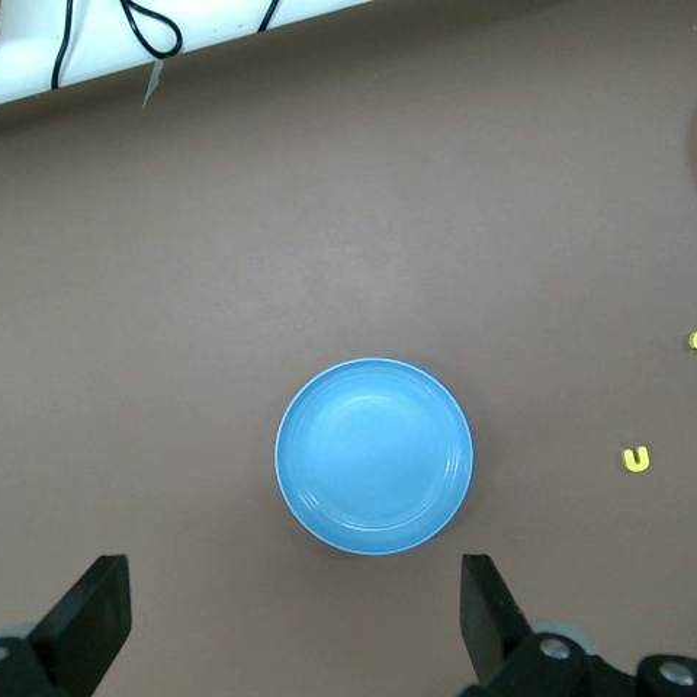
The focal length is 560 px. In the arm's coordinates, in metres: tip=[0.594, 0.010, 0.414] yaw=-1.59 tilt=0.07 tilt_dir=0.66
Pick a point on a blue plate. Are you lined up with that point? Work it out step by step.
Blue plate: pixel (375, 449)
Where the gripper would land: (342, 403)
Offset right in the picture ~ 0.033 m
Offset up in the picture ~ -0.046 m
Picture right, in the arm's axes = (cos(yaw), sin(yaw)) = (cos(-1.59), sin(-1.59)) = (-0.019, -1.000)
Picture up, in the arm's axes = (-sin(yaw), cos(yaw)) = (1.000, -0.019)
Move = offset right * picture right + offset up * picture up = 0.033 * (-0.019, -1.000) + (-0.046) * (1.000, -0.019) = (-0.047, -0.032) m
New position = tip + move = (0.594, 0.010) + (-0.047, -0.032) = (0.547, -0.022) m
Length of the move = sqrt((-0.047)**2 + (-0.032)**2) = 0.057 m
Lined up (within 0.02 m)? 0.057 >= 0.02, so no
